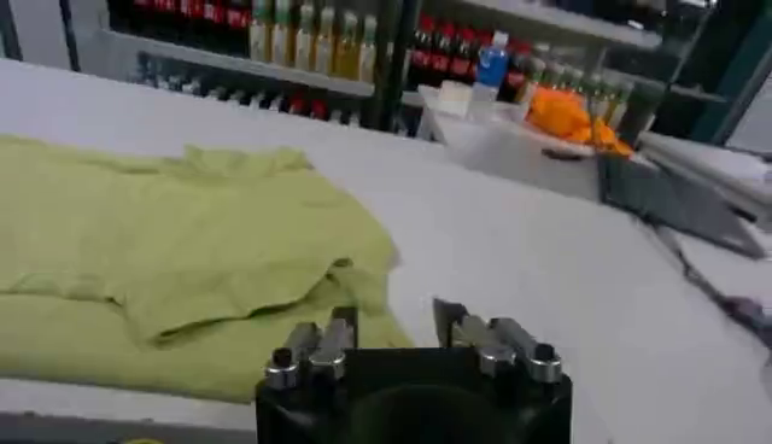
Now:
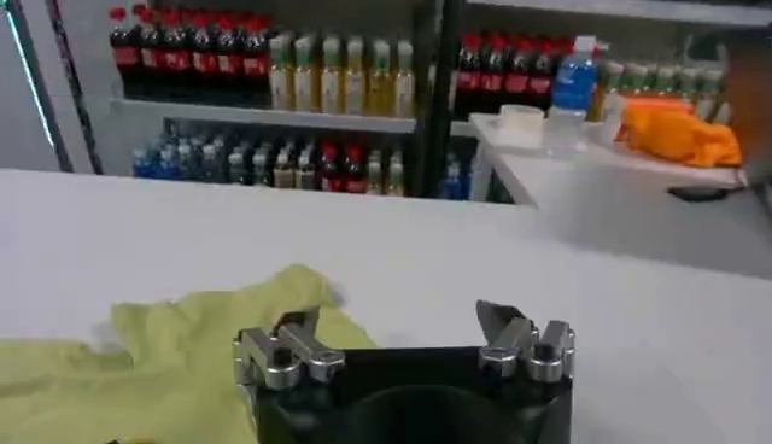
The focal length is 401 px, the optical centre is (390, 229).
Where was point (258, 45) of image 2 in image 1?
[242, 0]
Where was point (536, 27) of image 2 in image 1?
[483, 21]
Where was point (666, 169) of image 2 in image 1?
[551, 140]
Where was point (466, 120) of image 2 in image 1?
[414, 90]
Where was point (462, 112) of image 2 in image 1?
[412, 85]
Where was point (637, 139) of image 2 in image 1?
[537, 119]
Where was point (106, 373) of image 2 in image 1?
[185, 176]
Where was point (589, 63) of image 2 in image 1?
[502, 53]
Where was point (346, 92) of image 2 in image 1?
[317, 53]
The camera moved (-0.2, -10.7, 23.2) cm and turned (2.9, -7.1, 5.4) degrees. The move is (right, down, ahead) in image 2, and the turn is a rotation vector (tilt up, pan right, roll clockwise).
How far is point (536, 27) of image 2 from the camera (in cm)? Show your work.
Same point in image 1: (483, 21)
Lens distortion: small
Corrected for the turn = (483, 21) rotated by (-2.9, 7.1, -5.4) degrees = (514, 29)
Disparity in x = 514 − 536 = -22 px
Pixels from centre = 514 − 390 = 124 px
Depth = (focal length × move right − pixels from centre × move ahead) / disparity = (401 × (-0.2) − 124 × 23.2) / (-22) = (-80.2 − 2876.8) / (-22) = -2957 / (-22) = 134.4 cm
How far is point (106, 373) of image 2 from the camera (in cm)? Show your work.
Same point in image 1: (185, 176)
Lens distortion: small
Corrected for the turn = (185, 176) rotated by (-2.9, 7.1, -5.4) degrees = (242, 215)
Disparity in y = 215 − 373 = -158 px
Pixels from centre = 215 − 229 = -14 px
Depth = (focal length × move down − pixels from centre × move ahead) / disparity = (401 × (-10.7) − (-14) × 23.2) / (-158) = (-4290.7 − (-324.8)) / (-158) = -3965.9 / (-158) = 25.1 cm
